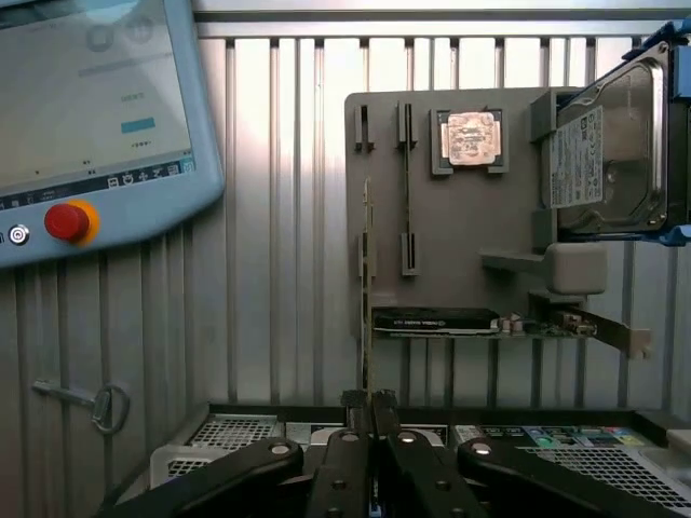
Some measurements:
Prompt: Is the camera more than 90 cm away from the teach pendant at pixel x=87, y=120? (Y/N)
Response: N

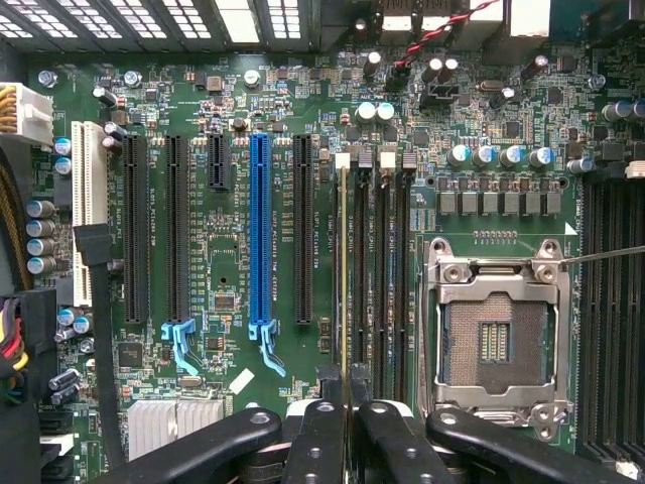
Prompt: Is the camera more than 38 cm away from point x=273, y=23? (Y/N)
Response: N

